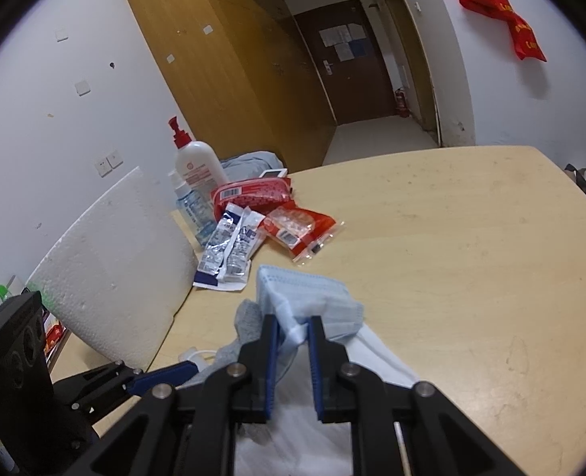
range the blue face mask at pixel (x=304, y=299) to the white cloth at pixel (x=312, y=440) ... 9 cm
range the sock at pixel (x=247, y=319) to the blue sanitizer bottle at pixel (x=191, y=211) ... 25 cm
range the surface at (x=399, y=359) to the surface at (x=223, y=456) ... 14 cm
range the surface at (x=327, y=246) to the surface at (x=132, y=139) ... 147 cm
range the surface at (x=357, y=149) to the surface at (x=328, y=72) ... 170 cm
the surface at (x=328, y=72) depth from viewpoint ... 316 cm
